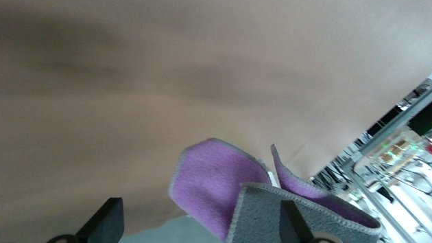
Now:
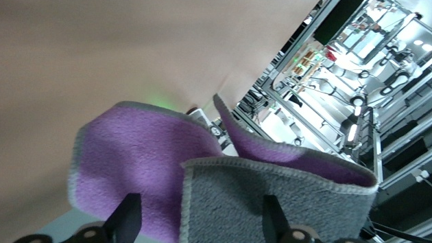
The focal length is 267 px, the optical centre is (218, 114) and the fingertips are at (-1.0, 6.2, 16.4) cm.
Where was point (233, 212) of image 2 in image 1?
[268, 224]
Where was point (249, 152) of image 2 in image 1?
[287, 185]
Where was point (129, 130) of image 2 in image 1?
[212, 156]
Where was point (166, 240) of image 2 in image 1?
[220, 234]
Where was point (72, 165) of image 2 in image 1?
[175, 168]
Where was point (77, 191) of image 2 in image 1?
[174, 185]
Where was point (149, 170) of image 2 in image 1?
[219, 185]
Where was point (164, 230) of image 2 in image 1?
[219, 226]
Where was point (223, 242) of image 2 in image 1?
out of view
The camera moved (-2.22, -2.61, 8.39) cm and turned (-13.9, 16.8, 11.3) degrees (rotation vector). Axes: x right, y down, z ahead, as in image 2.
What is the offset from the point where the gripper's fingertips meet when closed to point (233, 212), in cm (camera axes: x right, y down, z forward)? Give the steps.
In image 1: (268, 224)
Lens distortion: small
Without the rotation = (268, 224) rotated by (13.9, -16.8, -11.3) degrees = (201, 149)
Shift in y = 149 - 212 = -63 px
Pixels from centre = 149 - 114 = 35 px
Depth = (focal length × move down - pixels from centre × move ahead) / shift = (267 × (-2.61) - 35 × 8.39) / (-63) = (-696.87 - 293.65) / (-63) = -990.52 / (-63) = 15.7 cm
Right of the camera = (x - centre x) × depth / focal length = (233 - 218) × 15.7 / 267 = 0.9 cm
Down from the camera = (y - centre y) × depth / focal length = (212 - 114) × 15.7 / 267 = 5.8 cm
From the fingertips = (right, down, depth) - fingertips = (0.9, 5.8, 15.7) - (-1.0, 6.2, 16.4) = (1.9, -0.4, -0.7) cm
Between the fingers? yes
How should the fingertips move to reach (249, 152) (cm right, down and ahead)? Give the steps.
In image 1: (287, 185)
Lens distortion: small
Without the rotation = (287, 185) rotated by (13.9, -16.8, -11.3) degrees = (212, 111)
Shift in y = 111 - 152 = -41 px
Pixels from centre = 111 - 114 = -3 px
Depth = (focal length × move down - pixels from centre × move ahead) / shift = (267 × (-2.61) - (-3) × 8.39) / (-41) = (-696.87 - (-25.17)) / (-41) = -671.7 / (-41) = 16.4 cm
Right of the camera = (x - centre x) × depth / focal length = (249 - 218) × 16.4 / 267 = 1.9 cm
Down from the camera = (y - centre y) × depth / focal length = (152 - 114) × 16.4 / 267 = 2.3 cm
From the fingertips = (right, down, depth) - fingertips = (1.9, 2.3, 16.4) - (-1.0, 6.2, 16.4) = (2.9, -3.9, 0.0) cm
Between the fingers? no
